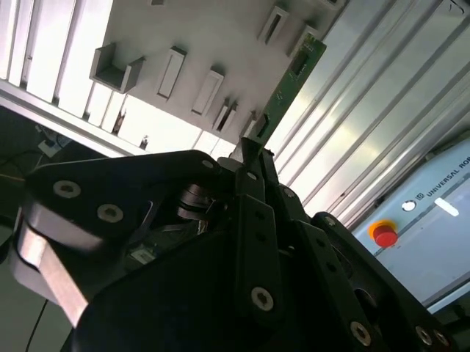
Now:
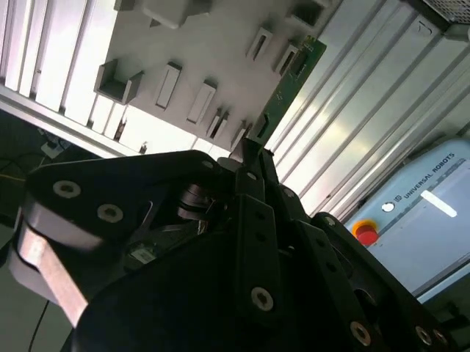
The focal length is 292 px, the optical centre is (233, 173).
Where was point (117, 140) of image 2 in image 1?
[115, 134]
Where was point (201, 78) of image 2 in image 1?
[208, 65]
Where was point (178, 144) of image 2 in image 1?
[181, 138]
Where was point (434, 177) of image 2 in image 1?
[460, 174]
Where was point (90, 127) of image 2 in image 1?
[86, 120]
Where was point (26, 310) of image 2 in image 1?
[23, 312]
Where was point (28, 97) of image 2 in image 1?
[18, 87]
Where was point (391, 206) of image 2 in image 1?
[411, 205]
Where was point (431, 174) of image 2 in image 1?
[457, 170]
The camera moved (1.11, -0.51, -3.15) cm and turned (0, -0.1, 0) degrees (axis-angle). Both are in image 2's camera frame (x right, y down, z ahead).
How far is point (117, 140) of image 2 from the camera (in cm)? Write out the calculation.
Same point in image 1: (115, 134)
Lens distortion: small
Without the rotation = (115, 134) rotated by (0, 0.1, 0) degrees = (116, 134)
Parallax in y = 134 - 140 = -6 px, too small to triangulate
Depth by eye ≈ 41.9 cm
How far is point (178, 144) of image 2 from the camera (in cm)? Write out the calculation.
Same point in image 1: (181, 138)
Lens distortion: small
Without the rotation = (181, 138) rotated by (0, 0.1, 0) degrees = (182, 138)
Parallax in y = 138 - 144 = -6 px, too small to triangulate
Depth by eye ≈ 41.3 cm
